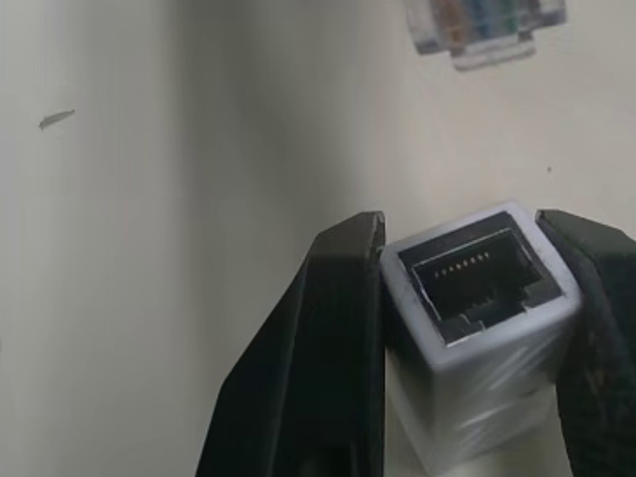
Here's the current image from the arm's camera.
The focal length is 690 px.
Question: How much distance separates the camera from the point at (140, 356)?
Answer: about 11.3 cm

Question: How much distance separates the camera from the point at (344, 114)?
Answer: about 13.0 cm

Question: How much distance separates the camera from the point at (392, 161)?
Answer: about 12.5 cm

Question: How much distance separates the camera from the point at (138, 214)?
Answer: about 12.5 cm

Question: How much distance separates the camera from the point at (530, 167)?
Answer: about 12.1 cm

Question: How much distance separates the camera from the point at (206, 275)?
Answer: about 11.8 cm

